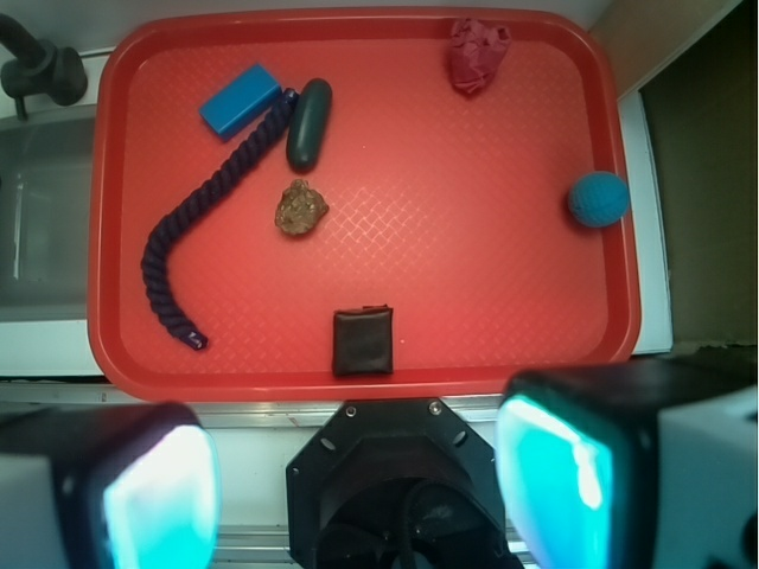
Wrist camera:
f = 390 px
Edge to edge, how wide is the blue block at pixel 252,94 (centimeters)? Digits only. 3.2
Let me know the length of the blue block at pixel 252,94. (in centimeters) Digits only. 6.0
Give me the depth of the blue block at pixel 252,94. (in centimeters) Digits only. 29.3
